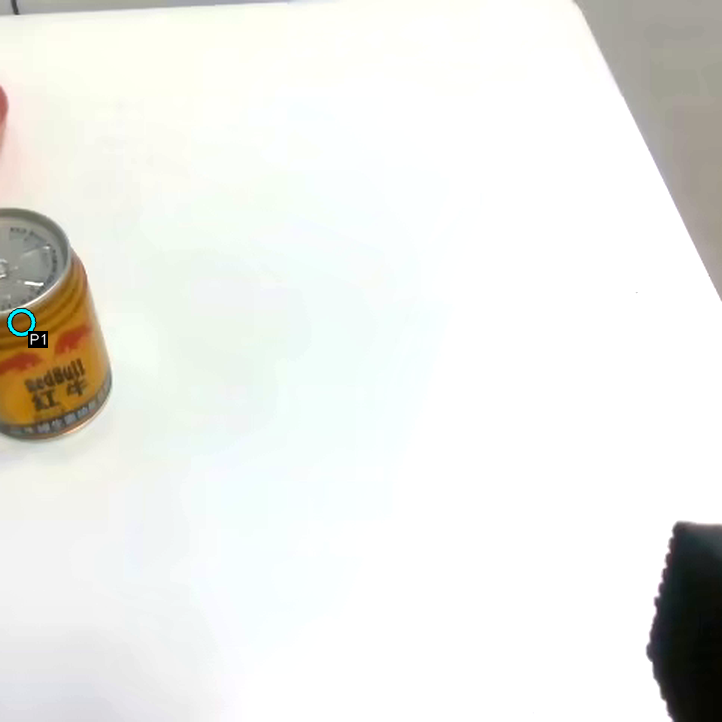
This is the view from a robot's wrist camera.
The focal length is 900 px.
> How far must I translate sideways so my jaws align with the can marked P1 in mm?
left: 110 mm
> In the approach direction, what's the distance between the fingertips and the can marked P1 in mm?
about 249 mm
